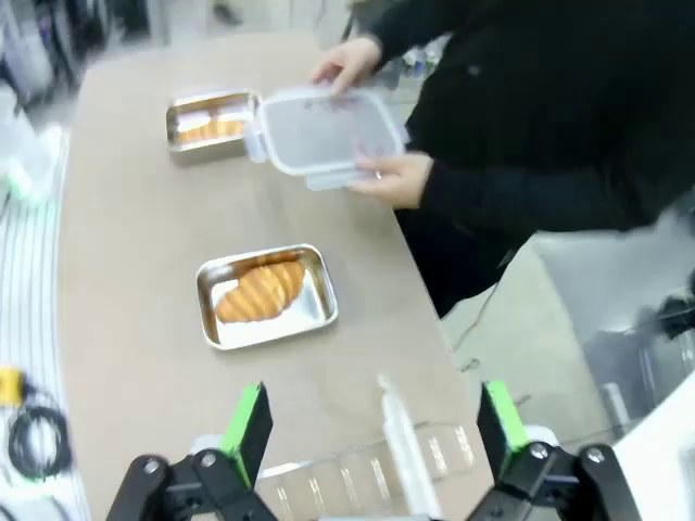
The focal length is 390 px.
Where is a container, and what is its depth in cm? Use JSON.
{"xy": [312, 309], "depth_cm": 58.1}
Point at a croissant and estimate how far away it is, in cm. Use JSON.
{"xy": [266, 290], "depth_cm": 53.7}
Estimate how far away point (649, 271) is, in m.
1.955
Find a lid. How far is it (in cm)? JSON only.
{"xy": [317, 132], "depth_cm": 51.2}
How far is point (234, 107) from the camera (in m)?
0.702
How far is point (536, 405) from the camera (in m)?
1.480
